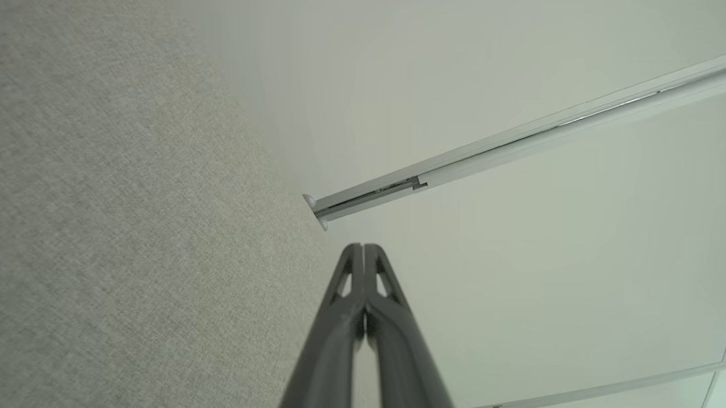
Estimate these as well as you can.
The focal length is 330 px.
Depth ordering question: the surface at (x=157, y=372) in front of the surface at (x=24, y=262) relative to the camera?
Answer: No.
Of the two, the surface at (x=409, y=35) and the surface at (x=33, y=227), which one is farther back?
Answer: The surface at (x=409, y=35).
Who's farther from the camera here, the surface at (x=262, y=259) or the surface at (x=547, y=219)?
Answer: The surface at (x=547, y=219).
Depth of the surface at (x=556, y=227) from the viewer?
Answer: About 0.801 meters.
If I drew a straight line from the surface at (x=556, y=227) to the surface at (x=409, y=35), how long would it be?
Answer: About 0.572 meters.
